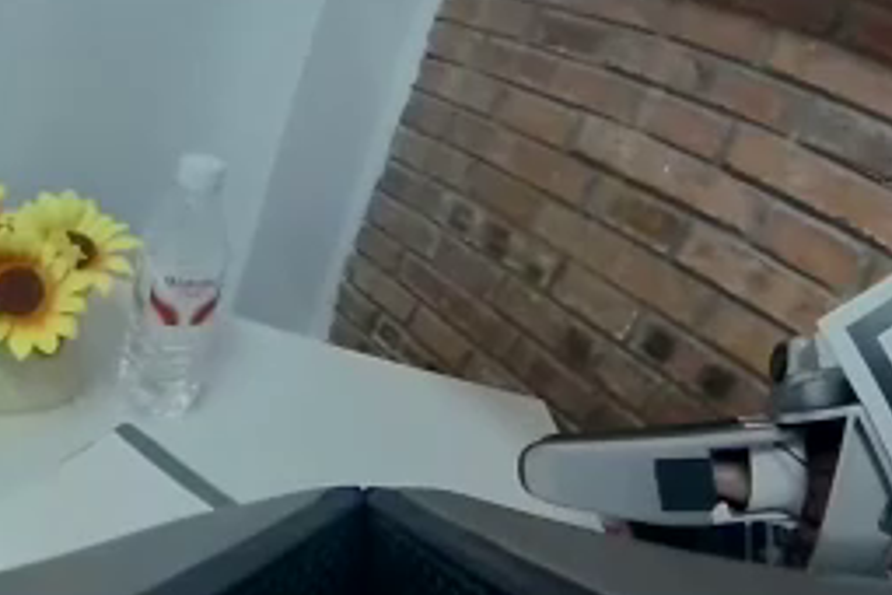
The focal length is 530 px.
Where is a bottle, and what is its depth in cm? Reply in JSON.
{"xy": [183, 257], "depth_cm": 35.6}
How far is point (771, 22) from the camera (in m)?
0.480
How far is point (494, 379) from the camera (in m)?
0.718
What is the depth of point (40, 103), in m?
0.640
